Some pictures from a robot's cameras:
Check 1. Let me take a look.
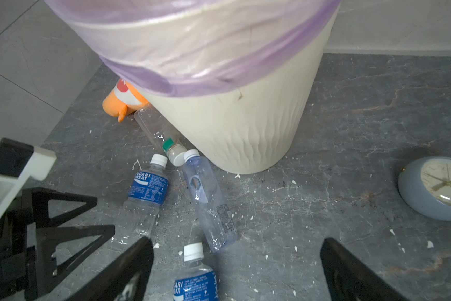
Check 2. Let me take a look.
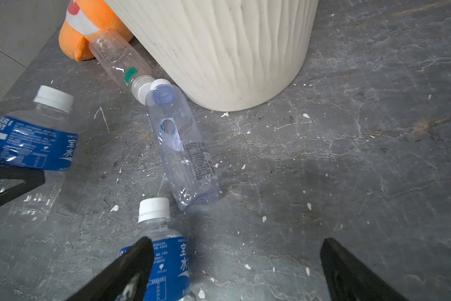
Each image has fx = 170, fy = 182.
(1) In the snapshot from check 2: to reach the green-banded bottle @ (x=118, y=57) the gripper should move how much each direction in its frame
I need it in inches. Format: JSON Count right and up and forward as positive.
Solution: {"right_in": -7.4, "up_in": 3.1, "forward_in": 9.8}
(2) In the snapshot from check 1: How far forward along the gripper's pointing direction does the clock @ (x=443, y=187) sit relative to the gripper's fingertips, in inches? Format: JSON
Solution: {"result_in": 5.1}
